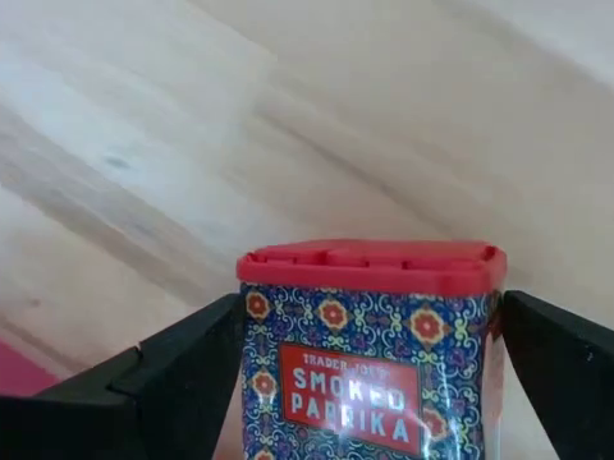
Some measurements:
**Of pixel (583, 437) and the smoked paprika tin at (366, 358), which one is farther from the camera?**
smoked paprika tin at (366, 358)

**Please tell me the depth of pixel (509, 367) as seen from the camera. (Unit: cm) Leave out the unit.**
12.6

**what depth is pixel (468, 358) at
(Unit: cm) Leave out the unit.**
8.5

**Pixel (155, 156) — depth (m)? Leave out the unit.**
0.135

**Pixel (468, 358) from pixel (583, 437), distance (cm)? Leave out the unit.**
2.4

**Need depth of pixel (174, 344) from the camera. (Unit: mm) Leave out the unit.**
76

